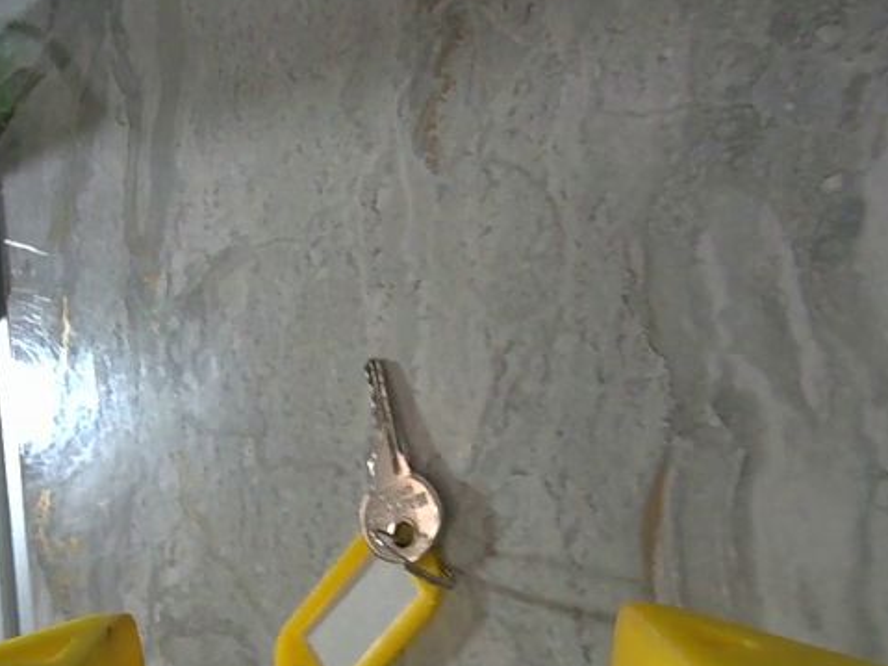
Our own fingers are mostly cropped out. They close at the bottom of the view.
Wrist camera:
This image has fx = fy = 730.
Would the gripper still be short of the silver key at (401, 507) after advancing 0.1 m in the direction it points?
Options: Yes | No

No

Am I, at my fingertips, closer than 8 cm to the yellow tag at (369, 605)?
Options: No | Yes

Yes

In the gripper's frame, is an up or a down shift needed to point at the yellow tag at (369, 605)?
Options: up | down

down

